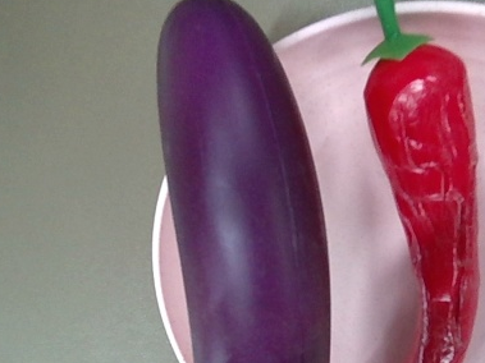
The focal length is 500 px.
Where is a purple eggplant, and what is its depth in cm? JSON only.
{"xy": [242, 182], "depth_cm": 11.5}
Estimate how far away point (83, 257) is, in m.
0.250
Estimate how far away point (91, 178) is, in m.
0.232
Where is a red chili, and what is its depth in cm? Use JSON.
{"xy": [415, 93], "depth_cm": 14.7}
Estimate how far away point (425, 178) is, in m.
0.157
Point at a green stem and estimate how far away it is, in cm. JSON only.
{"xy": [398, 42], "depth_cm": 14.7}
